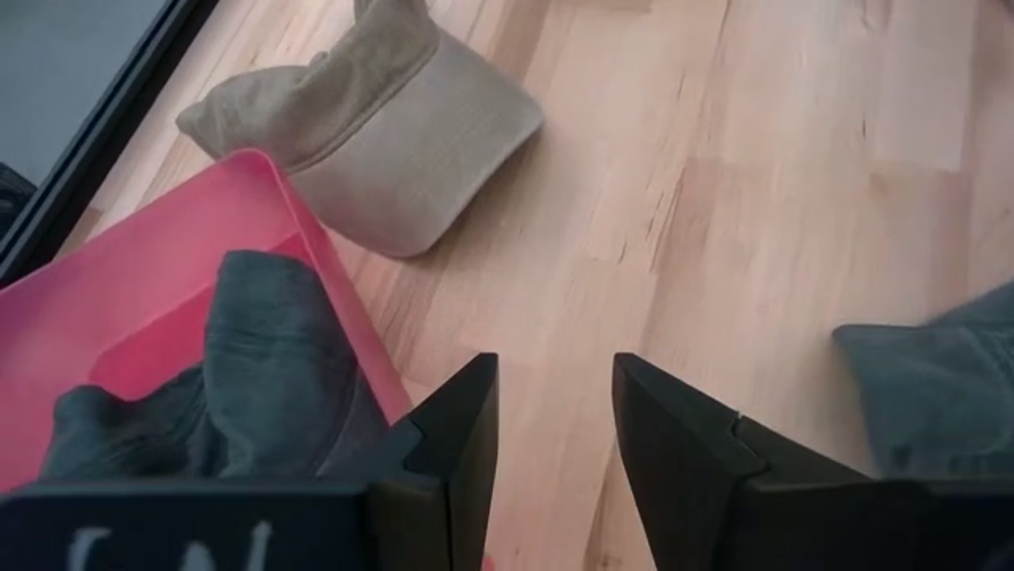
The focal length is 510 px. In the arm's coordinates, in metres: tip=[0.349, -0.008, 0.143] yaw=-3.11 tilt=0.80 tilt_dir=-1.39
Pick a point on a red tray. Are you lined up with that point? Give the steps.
Red tray: at (95, 310)
Going straight down, the gripper lands at: (582, 465)
Error right in the picture ≈ -0.271 m
Error up in the picture ≈ 0.087 m
Picture right, in the arm's axes = (cos(yaw), sin(yaw)) = (cos(-3.11), sin(-3.11)) = (-1.000, -0.032)
Picture up, in the arm's axes = (-sin(yaw), cos(yaw)) = (0.032, -1.000)
Move = error right × picture right + error up × picture up = -0.271 × (-1.000, -0.032) + 0.087 × (0.032, -1.000) = (0.274, -0.078) m
Target = tip + move = (0.349, -0.008) + (0.274, -0.078) = (0.623, -0.086) m
Distance to move = √(0.274² + (-0.078)²) = 0.285 m
Lined up (within 0.02 m)? 0.285 ≥ 0.02, so no
